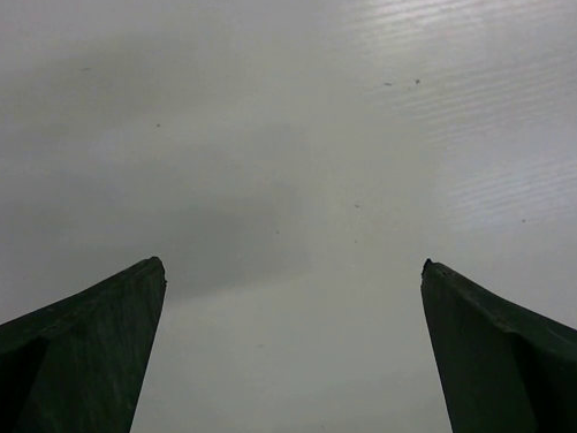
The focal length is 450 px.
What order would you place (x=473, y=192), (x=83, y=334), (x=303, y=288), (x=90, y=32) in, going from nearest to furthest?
(x=83, y=334)
(x=90, y=32)
(x=473, y=192)
(x=303, y=288)

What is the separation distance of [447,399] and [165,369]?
248 millimetres

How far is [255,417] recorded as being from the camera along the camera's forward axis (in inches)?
13.44

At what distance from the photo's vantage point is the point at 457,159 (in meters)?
0.273

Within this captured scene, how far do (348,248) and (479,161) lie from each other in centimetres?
9.8

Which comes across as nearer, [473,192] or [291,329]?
[473,192]

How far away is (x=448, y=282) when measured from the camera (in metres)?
0.120

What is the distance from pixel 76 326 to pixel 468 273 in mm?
264

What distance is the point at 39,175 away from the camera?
274 mm

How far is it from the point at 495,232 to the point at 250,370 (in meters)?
0.196

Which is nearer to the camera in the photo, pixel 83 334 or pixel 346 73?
pixel 83 334

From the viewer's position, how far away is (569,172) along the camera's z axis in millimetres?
276

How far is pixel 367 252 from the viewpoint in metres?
0.294

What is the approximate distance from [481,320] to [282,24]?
0.662 feet

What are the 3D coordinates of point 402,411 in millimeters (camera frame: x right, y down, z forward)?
(88, 150, 342)

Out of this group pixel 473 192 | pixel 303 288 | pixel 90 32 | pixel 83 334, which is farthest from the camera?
pixel 303 288

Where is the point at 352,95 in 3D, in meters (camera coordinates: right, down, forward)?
(0.037, -0.070, 0.259)

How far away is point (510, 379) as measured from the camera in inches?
3.24

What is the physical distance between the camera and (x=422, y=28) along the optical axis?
0.808ft

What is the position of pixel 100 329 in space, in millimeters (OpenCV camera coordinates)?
(-44, 26, 107)

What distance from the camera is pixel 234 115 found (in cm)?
26.3
